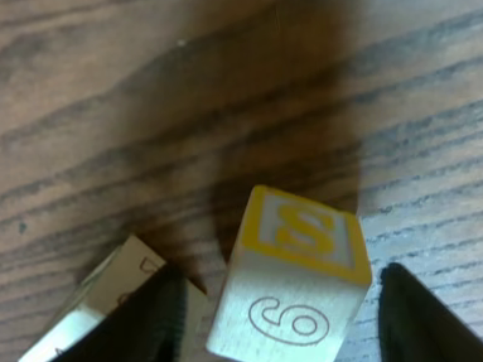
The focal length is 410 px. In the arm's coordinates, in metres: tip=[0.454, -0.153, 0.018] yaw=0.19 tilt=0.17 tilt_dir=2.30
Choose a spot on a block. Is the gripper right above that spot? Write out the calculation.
Block: at (298, 274)
Where the gripper would land: (272, 285)
Offset right in the picture ~ 0.006 m
Offset up in the picture ~ 0.010 m
Picture right, in the arm's axes = (cos(yaw), sin(yaw)) = (cos(0.19), sin(0.19)) = (0.982, 0.189)
Picture up, in the arm's axes = (-sin(yaw), cos(yaw)) = (-0.189, 0.982)
Move = offset right * picture right + offset up * picture up = 0.006 * (0.982, 0.189) + 0.010 * (-0.189, 0.982) = (0.004, 0.011) m
Target = tip + move = (0.454, -0.153) + (0.004, 0.011) = (0.458, -0.142) m
Distance to move = sqrt(0.004**2 + 0.011**2) = 0.012 m
Lined up (within 0.02 m)? 0.012 < 0.02, so yes
